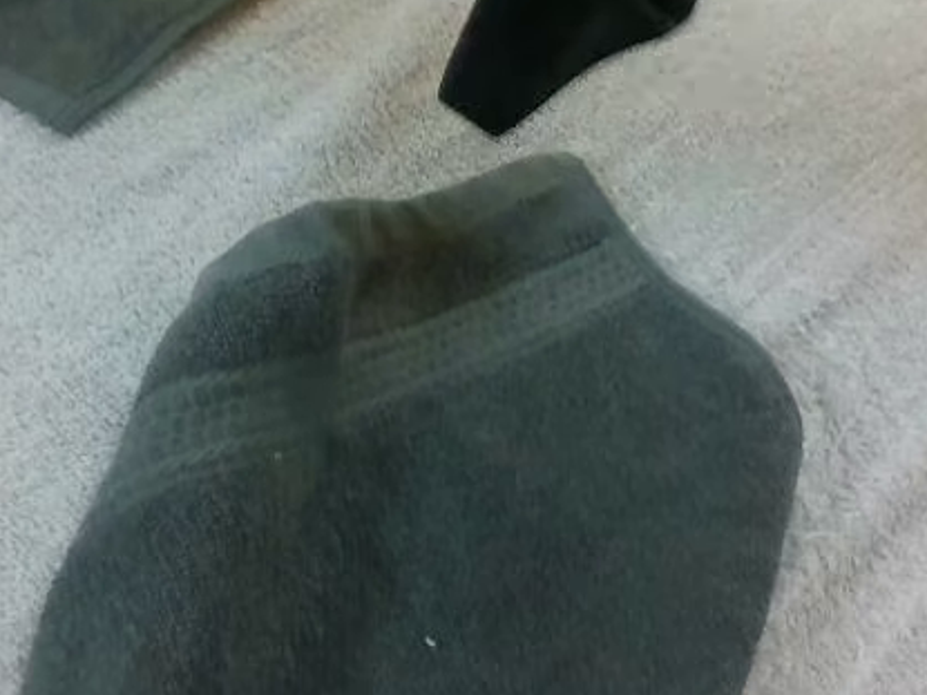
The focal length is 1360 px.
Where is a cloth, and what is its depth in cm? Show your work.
Location: (403, 615)
Opposite edges: (85, 527), (782, 527)
Size in pixels = 782 - 85 = 697 px
Actual size ≈ 21.8 cm
Depth = focal length × actual size / size in pixels = 1360 × 21.8 / 697 = 42.5 cm
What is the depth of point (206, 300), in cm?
42.0
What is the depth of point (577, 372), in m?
0.461
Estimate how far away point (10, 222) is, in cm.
46.2
